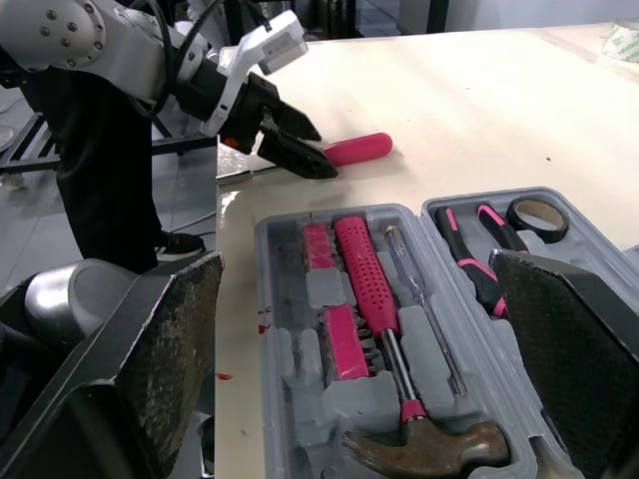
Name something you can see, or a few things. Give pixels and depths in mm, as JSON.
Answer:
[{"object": "case", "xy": [262, 259], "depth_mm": 267}]

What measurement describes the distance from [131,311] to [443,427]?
0.173m

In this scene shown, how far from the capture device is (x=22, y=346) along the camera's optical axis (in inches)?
10.88

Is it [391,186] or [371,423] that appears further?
[391,186]

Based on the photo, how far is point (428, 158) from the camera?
1.258 feet

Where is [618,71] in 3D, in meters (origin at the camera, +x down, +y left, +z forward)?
(-0.245, -0.442, 0.566)

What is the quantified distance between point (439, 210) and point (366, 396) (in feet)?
0.526

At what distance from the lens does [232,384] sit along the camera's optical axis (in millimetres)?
216

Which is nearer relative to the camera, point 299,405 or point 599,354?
point 599,354

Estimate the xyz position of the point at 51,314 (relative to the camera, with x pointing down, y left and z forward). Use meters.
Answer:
(0.064, 0.221, 0.322)

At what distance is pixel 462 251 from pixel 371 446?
14.5cm

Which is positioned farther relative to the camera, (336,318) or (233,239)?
(233,239)

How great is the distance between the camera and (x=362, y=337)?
227 mm

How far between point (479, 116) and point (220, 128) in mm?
300

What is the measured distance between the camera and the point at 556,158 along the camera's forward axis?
38.3 cm

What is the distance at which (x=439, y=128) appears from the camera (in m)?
0.430

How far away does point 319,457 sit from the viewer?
0.595 feet

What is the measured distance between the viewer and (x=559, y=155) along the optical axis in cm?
38.8
